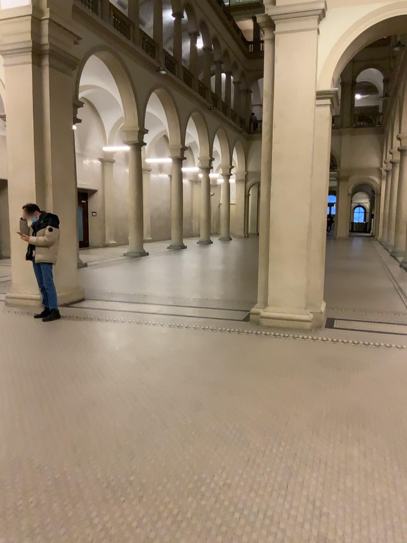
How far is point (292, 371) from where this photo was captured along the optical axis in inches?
176

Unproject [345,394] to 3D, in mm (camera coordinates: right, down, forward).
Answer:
(1240, 1119, 3910)

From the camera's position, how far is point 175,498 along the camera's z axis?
2.47 m

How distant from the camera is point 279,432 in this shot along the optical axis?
321cm

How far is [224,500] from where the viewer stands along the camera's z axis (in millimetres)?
2455

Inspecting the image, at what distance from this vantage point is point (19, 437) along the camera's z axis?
3.11 m

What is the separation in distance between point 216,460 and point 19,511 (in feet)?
3.80

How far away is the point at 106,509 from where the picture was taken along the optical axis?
7.77 ft

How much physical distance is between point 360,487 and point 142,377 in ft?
7.40

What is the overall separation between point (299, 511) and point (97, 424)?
1.59 metres

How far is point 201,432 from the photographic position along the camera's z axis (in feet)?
10.5

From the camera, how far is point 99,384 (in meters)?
4.09

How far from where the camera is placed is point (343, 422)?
3.39 meters

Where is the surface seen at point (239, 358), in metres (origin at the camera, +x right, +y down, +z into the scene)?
(0.40, 1.01, 4.88)

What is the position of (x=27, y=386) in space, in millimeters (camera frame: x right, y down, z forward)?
(-1560, 1073, 4012)
